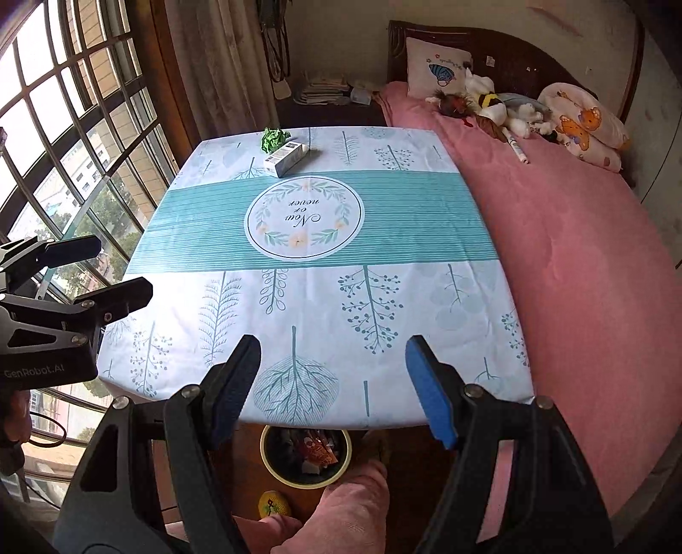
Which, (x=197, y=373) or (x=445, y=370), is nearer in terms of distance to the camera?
(x=445, y=370)

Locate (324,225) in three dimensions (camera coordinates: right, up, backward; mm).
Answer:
(-16, 68, -419)

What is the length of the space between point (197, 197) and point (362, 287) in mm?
394

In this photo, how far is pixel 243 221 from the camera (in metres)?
0.433

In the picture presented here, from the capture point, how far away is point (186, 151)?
0.855 meters

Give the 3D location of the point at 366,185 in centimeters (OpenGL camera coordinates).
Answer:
(6.0, 15.4, -47.2)

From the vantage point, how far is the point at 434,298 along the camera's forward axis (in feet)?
1.108

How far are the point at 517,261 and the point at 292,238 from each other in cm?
52.6

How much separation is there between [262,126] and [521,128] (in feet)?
4.149

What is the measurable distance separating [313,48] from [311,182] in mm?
1225

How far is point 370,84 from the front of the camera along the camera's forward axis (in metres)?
1.178

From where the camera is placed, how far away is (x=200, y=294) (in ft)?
1.164

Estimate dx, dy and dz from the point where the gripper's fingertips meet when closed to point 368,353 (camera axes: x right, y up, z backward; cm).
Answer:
(4.0, -6.6, -17.2)

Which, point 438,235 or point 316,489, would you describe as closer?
point 438,235

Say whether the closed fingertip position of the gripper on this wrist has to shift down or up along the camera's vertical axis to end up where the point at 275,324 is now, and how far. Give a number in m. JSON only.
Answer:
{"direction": "down", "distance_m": 0.036}

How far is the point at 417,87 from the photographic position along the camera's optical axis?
1041 millimetres

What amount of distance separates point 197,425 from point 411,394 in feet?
0.861

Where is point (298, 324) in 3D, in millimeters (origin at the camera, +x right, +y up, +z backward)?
(-46, -73, -325)

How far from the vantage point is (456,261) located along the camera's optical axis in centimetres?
36.9

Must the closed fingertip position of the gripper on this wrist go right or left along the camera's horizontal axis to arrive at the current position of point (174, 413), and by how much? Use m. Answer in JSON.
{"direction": "left", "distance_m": 0.051}

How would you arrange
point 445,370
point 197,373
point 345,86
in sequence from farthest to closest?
point 345,86
point 197,373
point 445,370

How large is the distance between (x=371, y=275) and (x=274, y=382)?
19.3 cm

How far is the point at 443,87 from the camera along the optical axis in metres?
1.006

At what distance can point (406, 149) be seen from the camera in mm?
548

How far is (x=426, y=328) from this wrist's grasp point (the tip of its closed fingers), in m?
0.222

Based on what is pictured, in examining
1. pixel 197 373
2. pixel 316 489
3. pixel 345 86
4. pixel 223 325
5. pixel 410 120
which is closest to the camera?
pixel 197 373
